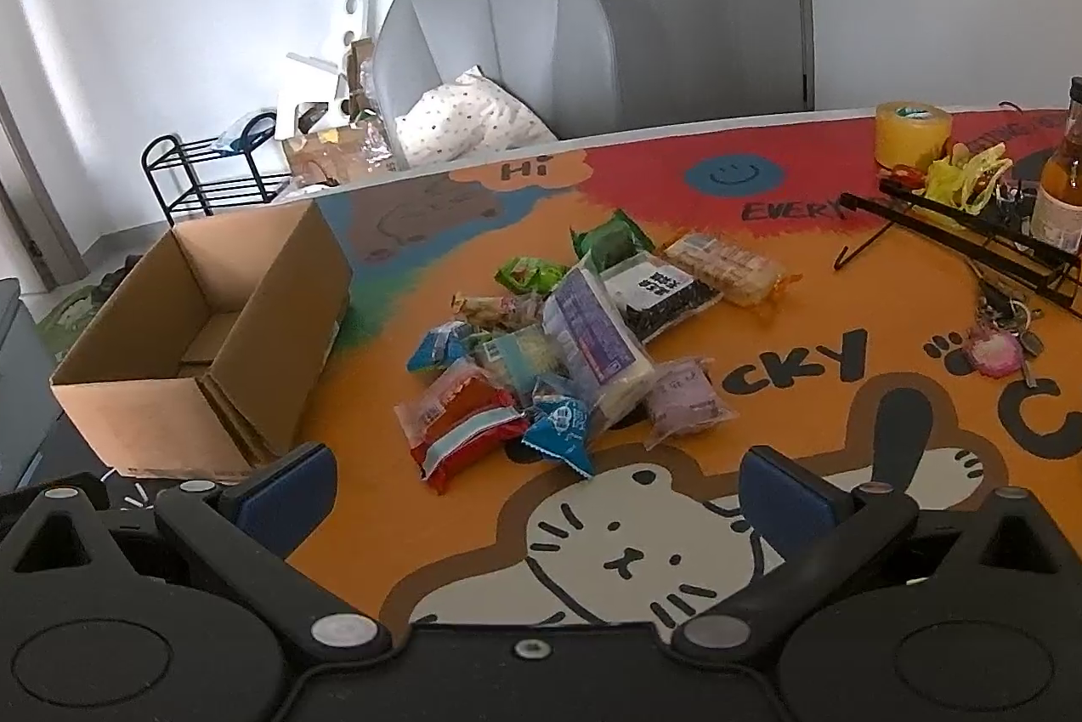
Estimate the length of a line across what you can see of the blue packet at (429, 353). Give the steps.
Actual size: about 5.2 cm
Edge pixels: (406, 366), (472, 330)
Size in pixels = sqrt((472 - 406)^2 + (366 - 330)^2) = 75 px
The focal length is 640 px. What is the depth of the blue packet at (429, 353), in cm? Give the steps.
Distance = focal length * actual size / size in pixels = 640 * 5.2 / 75 = 44.4 cm
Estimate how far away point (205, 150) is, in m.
2.268
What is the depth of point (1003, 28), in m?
0.795
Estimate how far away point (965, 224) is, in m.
0.439
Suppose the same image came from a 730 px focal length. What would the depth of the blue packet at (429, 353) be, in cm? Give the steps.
Distance = focal length * actual size / size in pixels = 730 * 5.2 / 75 = 50.6 cm
